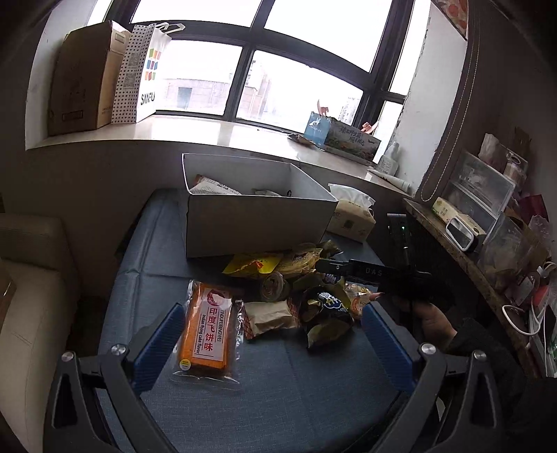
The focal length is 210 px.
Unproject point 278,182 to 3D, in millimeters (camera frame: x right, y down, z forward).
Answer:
(9, -158, 561)

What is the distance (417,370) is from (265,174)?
0.53m

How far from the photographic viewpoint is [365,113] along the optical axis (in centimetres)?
100.0

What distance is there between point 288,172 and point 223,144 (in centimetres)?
19.0

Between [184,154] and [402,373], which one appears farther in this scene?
[184,154]

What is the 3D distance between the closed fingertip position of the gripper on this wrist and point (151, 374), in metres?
0.09

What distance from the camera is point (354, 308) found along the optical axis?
340 millimetres

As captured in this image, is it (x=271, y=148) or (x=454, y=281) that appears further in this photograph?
(x=454, y=281)

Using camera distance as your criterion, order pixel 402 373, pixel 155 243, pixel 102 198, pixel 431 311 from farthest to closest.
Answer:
pixel 102 198 > pixel 155 243 > pixel 431 311 > pixel 402 373

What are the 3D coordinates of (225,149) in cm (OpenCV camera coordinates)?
(-12.5, -23.4, 49.9)

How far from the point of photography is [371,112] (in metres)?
0.98

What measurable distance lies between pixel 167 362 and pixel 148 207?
362 millimetres

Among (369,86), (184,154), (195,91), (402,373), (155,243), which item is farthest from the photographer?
(369,86)

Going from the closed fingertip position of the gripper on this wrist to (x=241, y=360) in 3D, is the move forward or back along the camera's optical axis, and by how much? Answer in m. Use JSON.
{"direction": "forward", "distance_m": 0.108}

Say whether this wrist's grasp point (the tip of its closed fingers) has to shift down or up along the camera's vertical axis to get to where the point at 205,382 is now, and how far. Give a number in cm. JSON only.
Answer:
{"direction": "down", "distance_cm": 12.8}

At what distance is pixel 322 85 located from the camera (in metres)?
0.91

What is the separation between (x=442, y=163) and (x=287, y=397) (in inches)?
37.85

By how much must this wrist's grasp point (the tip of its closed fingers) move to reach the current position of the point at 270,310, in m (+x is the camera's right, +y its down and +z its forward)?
(-0.006, 0.062, 0.161)

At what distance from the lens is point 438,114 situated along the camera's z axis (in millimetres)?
580

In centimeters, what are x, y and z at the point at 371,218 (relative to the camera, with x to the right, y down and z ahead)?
(25.7, -6.1, 52.4)

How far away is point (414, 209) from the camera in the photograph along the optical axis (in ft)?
2.23

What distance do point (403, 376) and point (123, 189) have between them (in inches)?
25.91

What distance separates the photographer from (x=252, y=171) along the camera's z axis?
514mm

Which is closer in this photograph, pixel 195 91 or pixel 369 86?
pixel 195 91

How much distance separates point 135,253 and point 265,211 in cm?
24.1

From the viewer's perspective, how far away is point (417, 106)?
26.63 inches

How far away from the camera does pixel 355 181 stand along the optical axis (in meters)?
0.65
